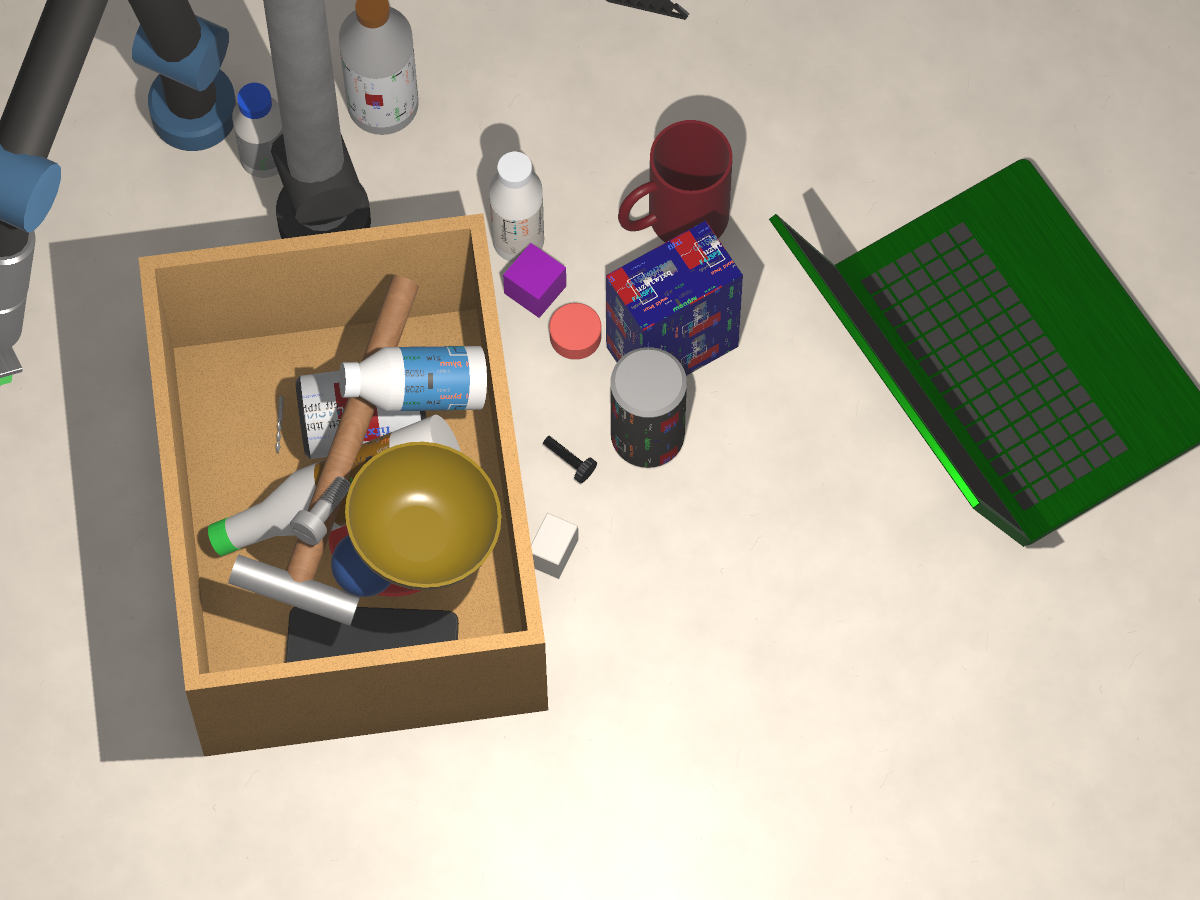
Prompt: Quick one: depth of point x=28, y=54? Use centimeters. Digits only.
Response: 340

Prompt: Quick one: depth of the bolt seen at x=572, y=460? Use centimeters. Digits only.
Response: 372

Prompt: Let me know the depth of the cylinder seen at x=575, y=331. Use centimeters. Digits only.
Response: 376

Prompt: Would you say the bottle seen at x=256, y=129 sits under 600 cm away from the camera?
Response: yep

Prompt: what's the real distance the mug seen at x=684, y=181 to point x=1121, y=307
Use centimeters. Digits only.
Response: 41

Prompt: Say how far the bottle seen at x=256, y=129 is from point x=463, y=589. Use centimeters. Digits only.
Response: 46

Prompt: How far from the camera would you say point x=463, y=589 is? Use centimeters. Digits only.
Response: 369

